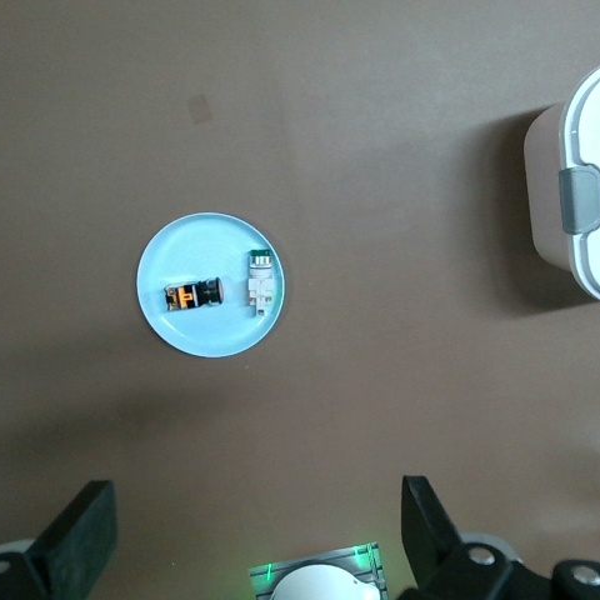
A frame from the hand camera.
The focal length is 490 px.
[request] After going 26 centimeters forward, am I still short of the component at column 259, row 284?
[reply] yep
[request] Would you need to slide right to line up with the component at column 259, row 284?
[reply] nope
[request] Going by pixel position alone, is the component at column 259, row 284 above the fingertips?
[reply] yep
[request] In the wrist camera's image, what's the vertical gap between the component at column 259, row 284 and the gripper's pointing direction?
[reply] 4.9 centimeters up
